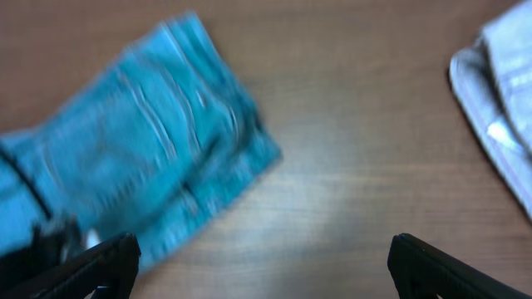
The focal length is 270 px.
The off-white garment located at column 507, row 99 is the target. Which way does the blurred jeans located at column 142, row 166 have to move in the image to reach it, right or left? right
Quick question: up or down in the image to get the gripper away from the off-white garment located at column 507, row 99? down
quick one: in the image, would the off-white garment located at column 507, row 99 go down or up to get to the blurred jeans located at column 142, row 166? down
